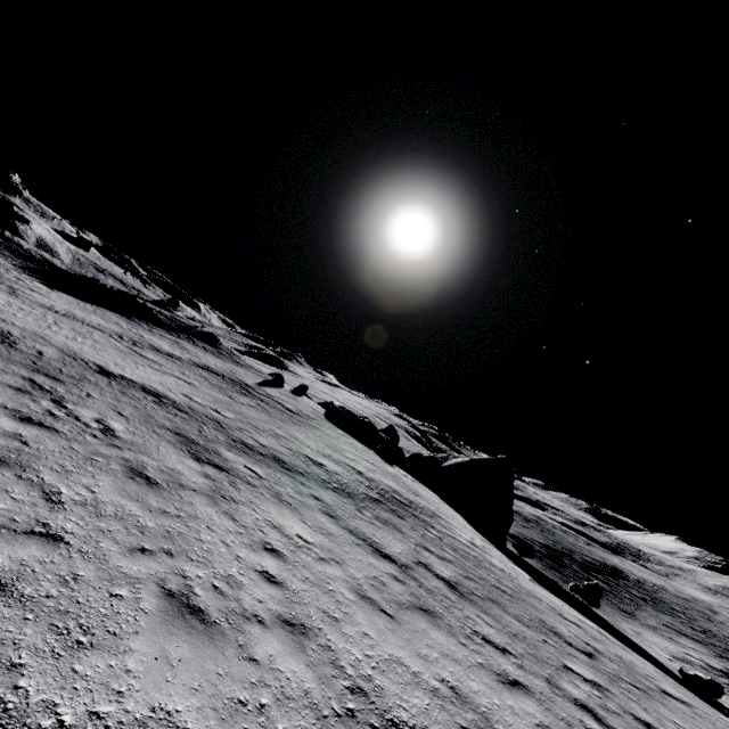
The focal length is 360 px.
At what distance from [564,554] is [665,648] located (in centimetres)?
1759

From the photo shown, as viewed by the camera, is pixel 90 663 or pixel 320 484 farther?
pixel 320 484

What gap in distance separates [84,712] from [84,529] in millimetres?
3009

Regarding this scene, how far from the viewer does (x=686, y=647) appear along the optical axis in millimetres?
41500

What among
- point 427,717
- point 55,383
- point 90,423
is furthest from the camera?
point 55,383

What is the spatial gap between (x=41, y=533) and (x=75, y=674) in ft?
7.91

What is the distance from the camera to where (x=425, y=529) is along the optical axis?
52.0 ft

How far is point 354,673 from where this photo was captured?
5664 millimetres

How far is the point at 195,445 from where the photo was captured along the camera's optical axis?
1184 cm

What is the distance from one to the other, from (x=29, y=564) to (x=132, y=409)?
8359mm

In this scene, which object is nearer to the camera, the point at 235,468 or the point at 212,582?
the point at 212,582

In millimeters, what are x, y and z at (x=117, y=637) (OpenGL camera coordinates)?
(-2939, -3251, -4344)

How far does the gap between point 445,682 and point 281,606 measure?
327cm

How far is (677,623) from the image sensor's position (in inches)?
1870

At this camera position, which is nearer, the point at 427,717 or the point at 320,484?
the point at 427,717

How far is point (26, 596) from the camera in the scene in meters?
4.27

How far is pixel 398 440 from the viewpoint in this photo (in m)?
62.9

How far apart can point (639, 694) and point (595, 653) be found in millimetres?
1420

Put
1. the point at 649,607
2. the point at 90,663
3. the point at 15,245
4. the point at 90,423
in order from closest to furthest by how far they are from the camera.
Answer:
the point at 90,663
the point at 90,423
the point at 15,245
the point at 649,607

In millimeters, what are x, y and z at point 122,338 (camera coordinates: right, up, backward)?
(-16218, 1717, -24422)

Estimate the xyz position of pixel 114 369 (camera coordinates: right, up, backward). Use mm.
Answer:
(-10964, -225, -15984)

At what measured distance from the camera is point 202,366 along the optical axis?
96.3ft

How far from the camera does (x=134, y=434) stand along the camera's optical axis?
407 inches
